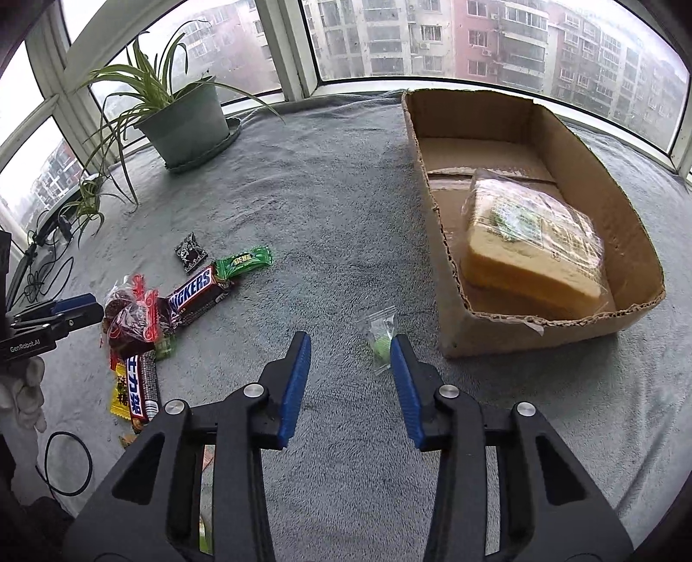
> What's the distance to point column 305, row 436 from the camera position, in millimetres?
135 millimetres or so.
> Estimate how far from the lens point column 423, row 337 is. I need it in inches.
The depth is 6.2 inches.
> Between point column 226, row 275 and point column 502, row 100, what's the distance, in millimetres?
Somewhere around 339 millimetres.
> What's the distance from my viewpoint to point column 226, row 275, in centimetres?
19.6 centimetres from the camera.
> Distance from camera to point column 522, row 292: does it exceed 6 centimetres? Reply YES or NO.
YES
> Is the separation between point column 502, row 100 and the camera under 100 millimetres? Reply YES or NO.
NO
